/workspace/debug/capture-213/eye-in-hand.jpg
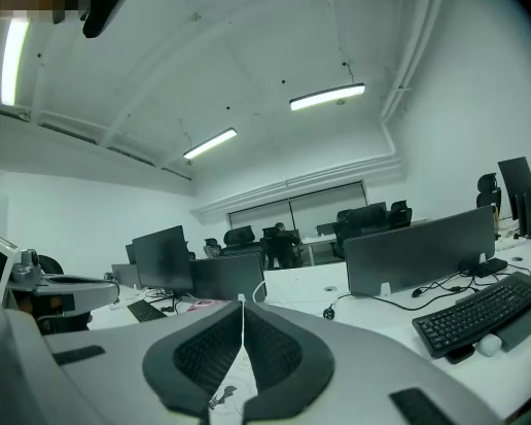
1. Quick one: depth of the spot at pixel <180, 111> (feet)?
It's about 7.7 feet away.
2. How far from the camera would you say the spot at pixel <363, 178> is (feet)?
10.9 feet, roughly.
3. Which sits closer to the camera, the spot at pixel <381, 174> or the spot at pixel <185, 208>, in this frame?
The spot at pixel <381, 174> is in front.
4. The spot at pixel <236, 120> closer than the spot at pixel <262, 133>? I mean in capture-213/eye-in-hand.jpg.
yes
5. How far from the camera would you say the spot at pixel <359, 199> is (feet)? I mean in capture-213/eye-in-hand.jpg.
It's 11.5 feet away.
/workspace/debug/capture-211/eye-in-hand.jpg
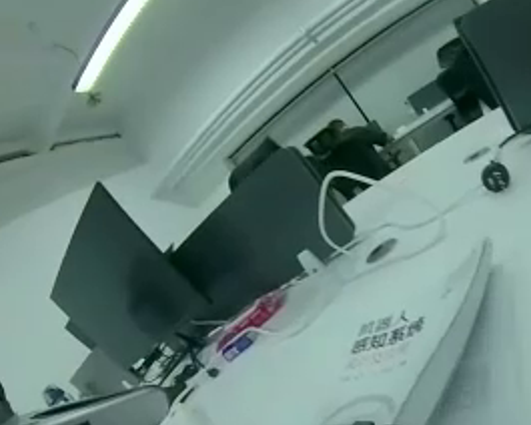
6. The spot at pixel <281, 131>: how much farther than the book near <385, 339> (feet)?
The spot at pixel <281, 131> is farther by 12.5 feet.
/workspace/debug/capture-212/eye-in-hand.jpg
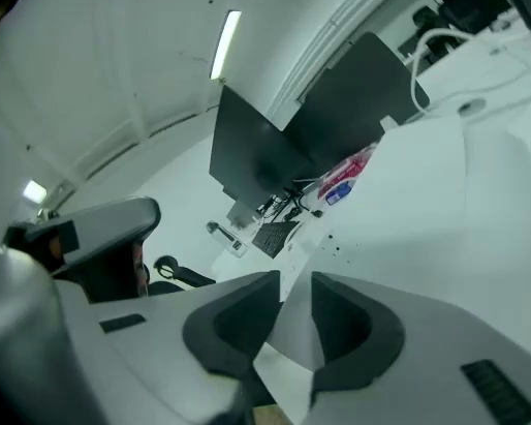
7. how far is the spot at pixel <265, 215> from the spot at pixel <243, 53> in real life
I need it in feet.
About 12.5 feet apart.
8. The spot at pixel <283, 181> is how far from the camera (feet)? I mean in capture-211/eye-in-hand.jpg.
The spot at pixel <283, 181> sits about 2.1 feet away.
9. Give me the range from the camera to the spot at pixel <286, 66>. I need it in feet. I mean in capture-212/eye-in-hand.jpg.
Estimated at 8.0 feet.
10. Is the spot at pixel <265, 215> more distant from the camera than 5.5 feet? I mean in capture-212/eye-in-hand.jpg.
no
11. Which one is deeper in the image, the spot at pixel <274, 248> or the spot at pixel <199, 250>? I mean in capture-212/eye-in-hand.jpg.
That's the spot at pixel <199, 250>.
